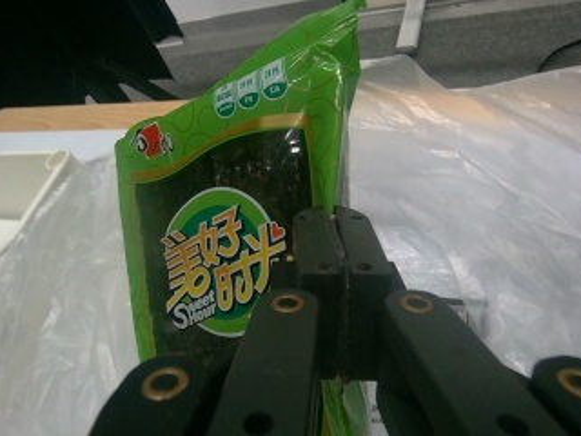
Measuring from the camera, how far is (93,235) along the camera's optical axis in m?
0.210

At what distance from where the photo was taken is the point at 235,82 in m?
0.126

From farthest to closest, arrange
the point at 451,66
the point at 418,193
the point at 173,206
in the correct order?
the point at 451,66 → the point at 418,193 → the point at 173,206

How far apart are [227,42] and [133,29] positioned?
0.512 meters

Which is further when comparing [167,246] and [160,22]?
[160,22]

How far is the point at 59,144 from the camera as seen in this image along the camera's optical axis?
18.25 inches

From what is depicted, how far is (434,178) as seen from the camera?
0.732 ft

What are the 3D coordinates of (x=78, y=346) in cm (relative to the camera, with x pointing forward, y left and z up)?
(19.3, 10.3, -6.2)

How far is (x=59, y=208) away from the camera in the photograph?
0.207 meters

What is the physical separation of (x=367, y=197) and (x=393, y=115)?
0.211 ft

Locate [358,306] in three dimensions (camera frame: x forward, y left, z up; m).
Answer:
(0.079, -0.014, -0.018)

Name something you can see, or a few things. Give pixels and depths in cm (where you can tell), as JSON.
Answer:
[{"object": "clear plastic bag", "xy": [527, 191]}, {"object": "green snack packet", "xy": [220, 237], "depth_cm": 13.3}]

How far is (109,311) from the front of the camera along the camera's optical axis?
0.205 m

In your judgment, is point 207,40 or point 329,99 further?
point 207,40

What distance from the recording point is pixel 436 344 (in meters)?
0.061

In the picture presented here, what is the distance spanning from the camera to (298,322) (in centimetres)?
6.7

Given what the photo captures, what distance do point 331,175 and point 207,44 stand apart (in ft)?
5.926

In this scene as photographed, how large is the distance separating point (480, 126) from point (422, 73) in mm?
43
